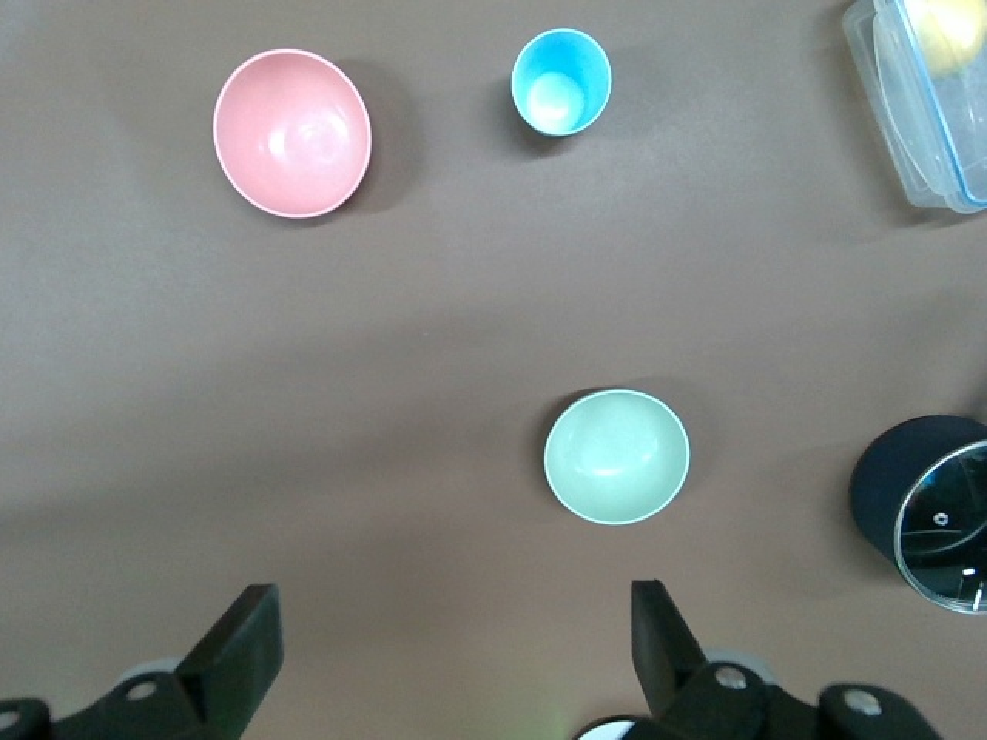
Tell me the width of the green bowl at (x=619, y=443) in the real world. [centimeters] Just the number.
14.0
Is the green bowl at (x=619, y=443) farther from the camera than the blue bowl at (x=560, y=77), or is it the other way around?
green bowl
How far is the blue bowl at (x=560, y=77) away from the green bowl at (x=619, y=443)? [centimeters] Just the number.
34.7
